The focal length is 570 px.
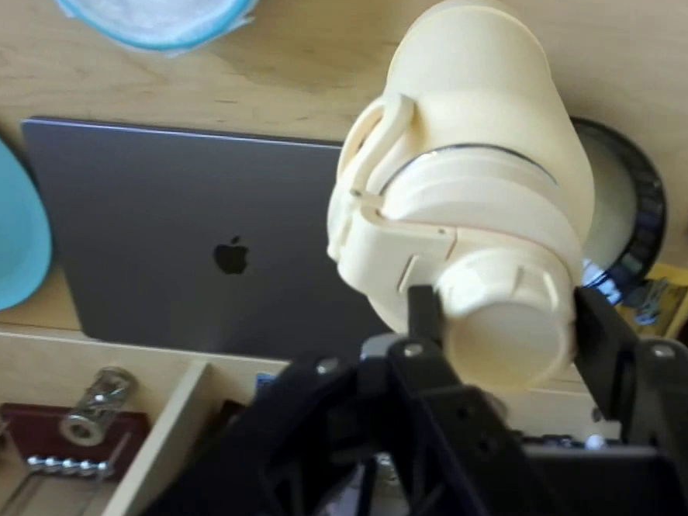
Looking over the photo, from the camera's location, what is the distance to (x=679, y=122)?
0.44 meters

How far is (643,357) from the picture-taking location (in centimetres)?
11.8

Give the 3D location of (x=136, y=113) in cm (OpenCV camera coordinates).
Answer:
(-18.0, -12.6, 51.7)

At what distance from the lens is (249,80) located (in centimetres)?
48.3

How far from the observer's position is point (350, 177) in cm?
18.8

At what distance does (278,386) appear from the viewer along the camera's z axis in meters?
0.11

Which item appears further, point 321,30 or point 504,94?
point 321,30

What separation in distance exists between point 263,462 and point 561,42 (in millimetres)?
426

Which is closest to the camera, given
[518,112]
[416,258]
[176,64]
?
[416,258]

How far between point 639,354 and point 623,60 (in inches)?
15.02

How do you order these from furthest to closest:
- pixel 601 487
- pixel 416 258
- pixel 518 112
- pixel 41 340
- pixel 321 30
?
pixel 41 340, pixel 321 30, pixel 518 112, pixel 416 258, pixel 601 487

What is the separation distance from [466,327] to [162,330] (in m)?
0.53

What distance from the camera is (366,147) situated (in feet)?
0.62

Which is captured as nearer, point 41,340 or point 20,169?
point 20,169

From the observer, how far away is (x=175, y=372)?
2.158 ft

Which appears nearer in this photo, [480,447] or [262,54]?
[480,447]

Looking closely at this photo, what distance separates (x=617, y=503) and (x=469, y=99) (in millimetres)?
145

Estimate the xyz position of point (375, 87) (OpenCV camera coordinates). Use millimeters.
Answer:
(26, -140, 468)

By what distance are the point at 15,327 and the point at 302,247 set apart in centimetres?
35.9

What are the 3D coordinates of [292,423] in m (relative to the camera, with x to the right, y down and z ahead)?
(-0.009, 0.029, 0.101)

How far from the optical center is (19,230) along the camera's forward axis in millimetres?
595

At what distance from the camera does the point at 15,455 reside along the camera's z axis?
0.78 metres

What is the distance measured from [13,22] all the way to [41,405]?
445 mm
